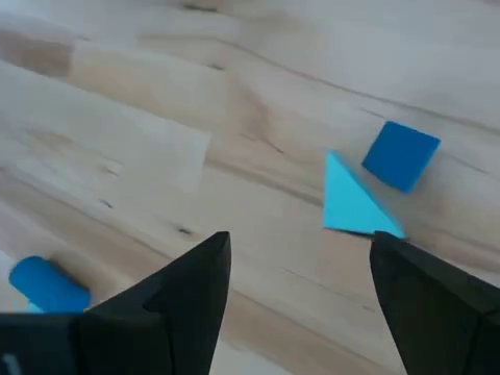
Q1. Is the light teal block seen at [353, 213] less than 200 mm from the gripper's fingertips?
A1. Yep.

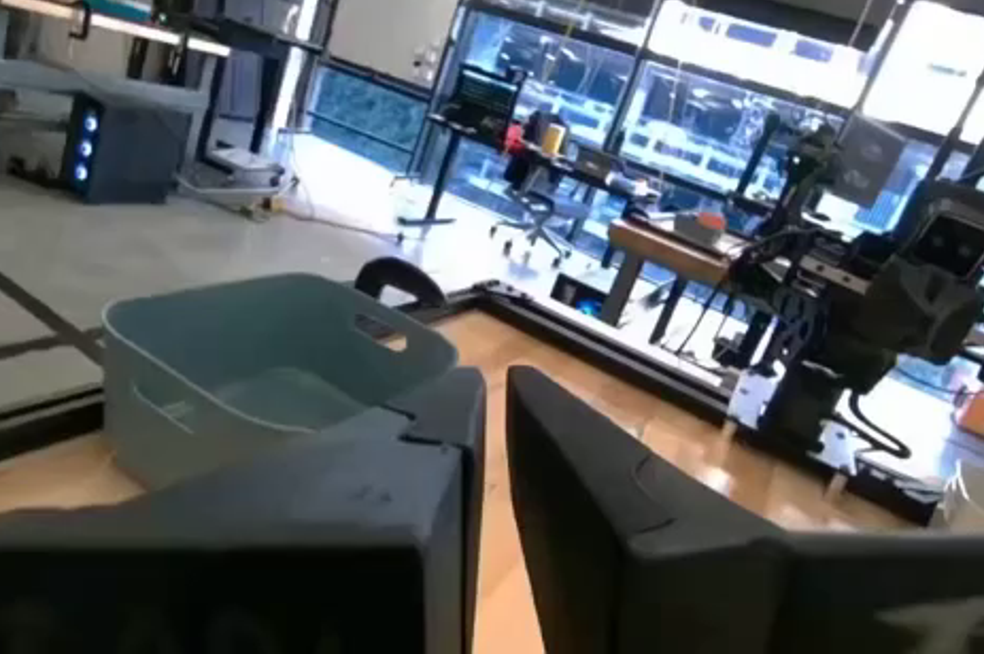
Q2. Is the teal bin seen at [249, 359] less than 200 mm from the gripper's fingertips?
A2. Nope.

